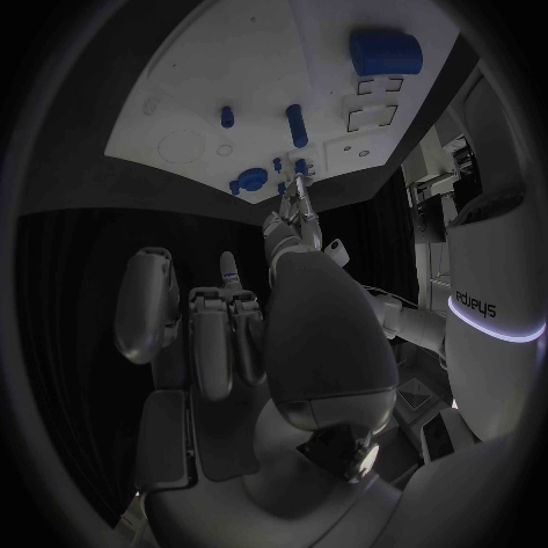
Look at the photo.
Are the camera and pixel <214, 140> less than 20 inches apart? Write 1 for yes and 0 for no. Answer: 1
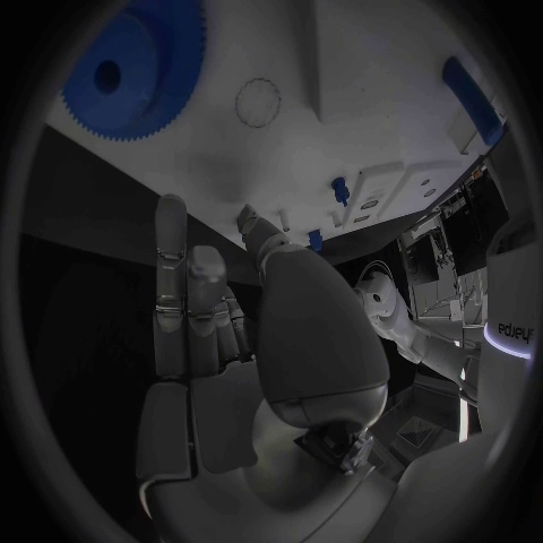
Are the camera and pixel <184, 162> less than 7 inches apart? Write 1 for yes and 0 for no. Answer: 1
